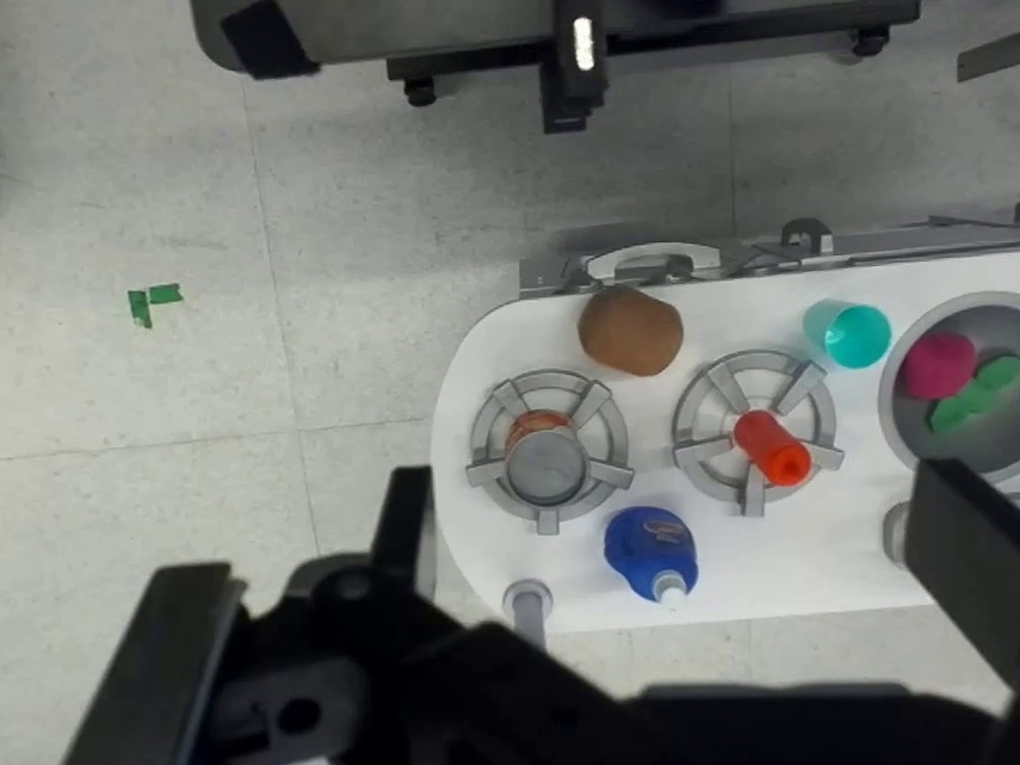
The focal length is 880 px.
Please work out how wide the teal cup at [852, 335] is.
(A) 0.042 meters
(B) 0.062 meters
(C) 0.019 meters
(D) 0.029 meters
B
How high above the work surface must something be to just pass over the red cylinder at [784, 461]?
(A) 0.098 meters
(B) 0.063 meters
A
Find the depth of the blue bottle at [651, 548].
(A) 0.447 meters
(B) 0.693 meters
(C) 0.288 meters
B
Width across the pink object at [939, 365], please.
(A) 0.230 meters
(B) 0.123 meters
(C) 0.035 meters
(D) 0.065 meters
D
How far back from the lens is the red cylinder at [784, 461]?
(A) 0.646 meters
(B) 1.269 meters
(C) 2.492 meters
A
